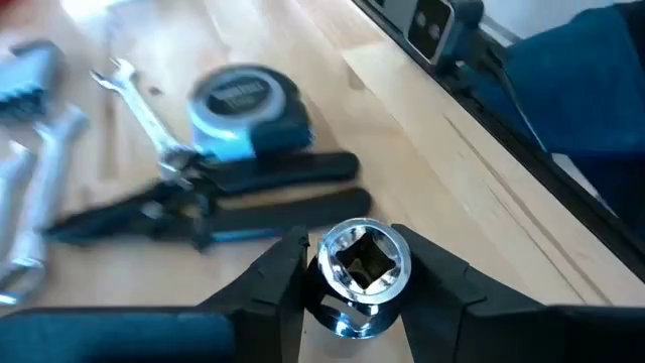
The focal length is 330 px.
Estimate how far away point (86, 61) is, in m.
0.272
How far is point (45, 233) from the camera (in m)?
0.165
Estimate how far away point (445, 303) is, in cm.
6.8
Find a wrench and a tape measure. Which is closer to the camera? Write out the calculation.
Wrench: pixel (23, 271), depth ~ 15.6 cm
Tape measure: pixel (249, 119), depth ~ 18.3 cm
Compare the depths: 15.6 < 18.3
Closer to the camera: wrench
